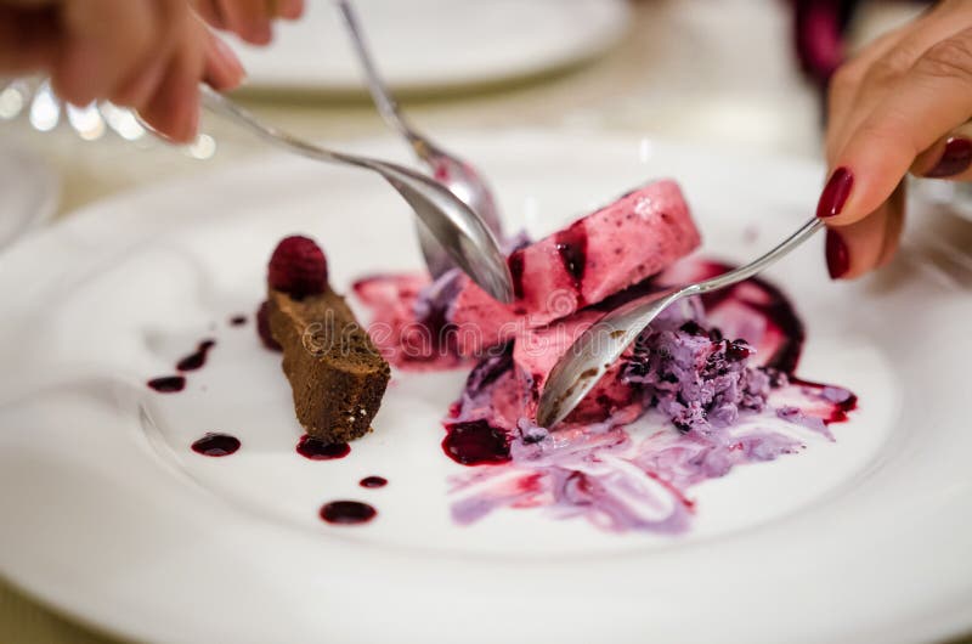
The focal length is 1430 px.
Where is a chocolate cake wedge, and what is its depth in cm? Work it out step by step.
Pixel: (323, 354)
Opposite edges: (280, 247), (357, 436)
Size in the image = sqrt((357 - 280)^2 + (436 - 247)^2) = 204 px
Physical size: about 5.3 cm
Depth = focal length * physical size / size in the image = 1430 * 5.3 / 204 = 37.2 cm
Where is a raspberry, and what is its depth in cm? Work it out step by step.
Pixel: (298, 267)
Opposite edges: (284, 238), (311, 294)
Size in the image = sqrt((311 - 284)^2 + (294 - 238)^2) = 62 px
Physical size: about 1.7 cm
Depth = focal length * physical size / size in the image = 1430 * 1.7 / 62 = 39.2 cm
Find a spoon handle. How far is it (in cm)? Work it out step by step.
Pixel: (272, 131)
Opposite edges: (199, 94), (379, 170)
Size in the image = sqrt((379 - 199)^2 + (170 - 94)^2) = 195 px
Physical size: about 5.4 cm
Depth = focal length * physical size / size in the image = 1430 * 5.4 / 195 = 39.6 cm
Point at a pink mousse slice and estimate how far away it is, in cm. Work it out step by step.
Pixel: (582, 265)
Opposite edges: (461, 335), (687, 207)
Size in the image = sqrt((687 - 461)^2 + (335 - 207)^2) = 260 px
Physical size: about 7.0 cm
Depth = focal length * physical size / size in the image = 1430 * 7.0 / 260 = 38.5 cm
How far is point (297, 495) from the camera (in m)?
0.34
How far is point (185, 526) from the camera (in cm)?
31.4
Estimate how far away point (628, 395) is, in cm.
37.2
